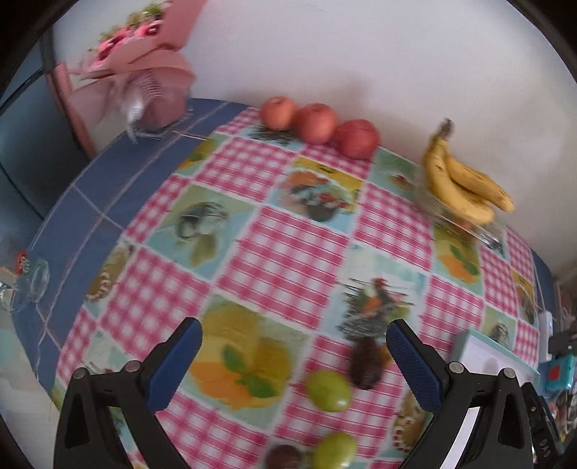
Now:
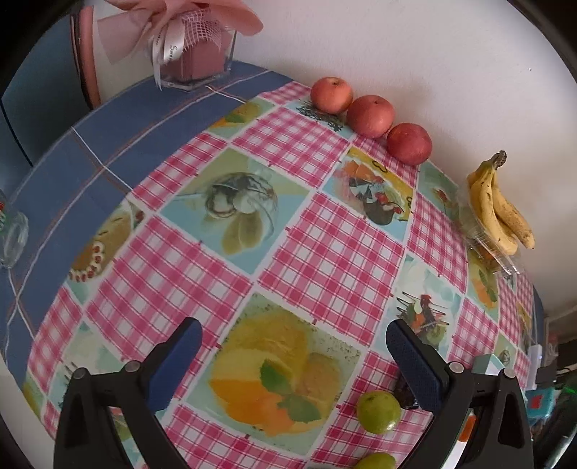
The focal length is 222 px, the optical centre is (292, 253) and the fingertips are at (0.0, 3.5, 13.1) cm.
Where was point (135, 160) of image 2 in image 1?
[124, 206]
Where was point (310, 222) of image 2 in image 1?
[257, 232]
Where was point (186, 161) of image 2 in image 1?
[161, 201]
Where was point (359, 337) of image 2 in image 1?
[305, 323]
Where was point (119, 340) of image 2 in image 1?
[124, 340]
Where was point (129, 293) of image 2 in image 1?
[128, 305]
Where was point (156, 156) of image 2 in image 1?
[139, 201]
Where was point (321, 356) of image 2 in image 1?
[270, 340]
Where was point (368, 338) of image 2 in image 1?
[314, 322]
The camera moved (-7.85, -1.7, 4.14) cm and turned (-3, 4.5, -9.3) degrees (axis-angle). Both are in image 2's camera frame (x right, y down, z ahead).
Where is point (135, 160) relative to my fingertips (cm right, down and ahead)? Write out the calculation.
In image 1: (124, 206)
Lens distortion: too large to triangulate
Estimated depth ≈ 20.7 cm
Right of the camera ≈ -19.5 cm
Down from the camera ≈ -11.7 cm
Offset = (right, down, depth) - fingertips = (-19.5, -11.7, 20.7) - (0.0, 3.5, 13.1) = (-19.5, -15.2, 7.6) cm
Between the fingers? no
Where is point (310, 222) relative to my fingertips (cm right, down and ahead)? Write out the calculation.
In image 1: (257, 232)
Lens distortion: small
Without the rotation = (257, 232) rotated by (3, -4.5, 9.3) degrees = (244, 213)
Shift in x = 244 - 310 = -66 px
Pixels from centre = 244 - 292 = -48 px
Depth = (focal length * move right - pixels from centre * move ahead) / shift = (222 * (-7.85) - (-48) * 4.14) / (-66) = (-1742.7 - (-198.72)) / (-66) = -1543.98 / (-66) = 23.4 cm
Right of the camera = (x - centre x) * depth / focal length = (310 - 292) * 23.4 / 222 = 1.9 cm
Down from the camera = (y - centre y) * depth / focal length = (222 - 253) * 23.4 / 222 = -3.3 cm
Offset = (right, down, depth) - fingertips = (1.9, -3.3, 23.4) - (0.0, 3.5, 13.1) = (1.9, -6.8, 10.3) cm
Between the fingers? no
